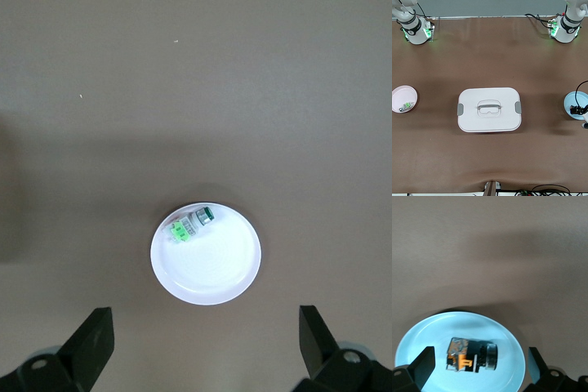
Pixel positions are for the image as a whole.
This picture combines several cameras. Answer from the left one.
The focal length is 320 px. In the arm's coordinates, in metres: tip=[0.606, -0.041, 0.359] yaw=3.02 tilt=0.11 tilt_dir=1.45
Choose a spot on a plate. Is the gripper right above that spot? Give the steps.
Plate: at (210, 273)
Going straight down, the gripper lands at: (218, 185)
Offset right in the image ~ -0.017 m
Offset up in the image ~ -0.157 m
Image right, in the arm's axes = (cos(yaw), sin(yaw)) = (cos(3.02), sin(3.02)) = (-0.993, 0.121)
Image up, in the arm's axes = (-sin(yaw), cos(yaw)) = (-0.121, -0.993)
Move = offset right * image right + offset up * image up = -0.017 * (-0.993, 0.121) + (-0.157) * (-0.121, -0.993) = (0.036, 0.154) m
New position = tip + move = (0.606, -0.041) + (0.036, 0.154) = (0.642, 0.113) m
Length of the move = sqrt(0.036**2 + 0.154**2) = 0.158 m
Lined up (within 0.02 m)? 0.158 >= 0.02, so no
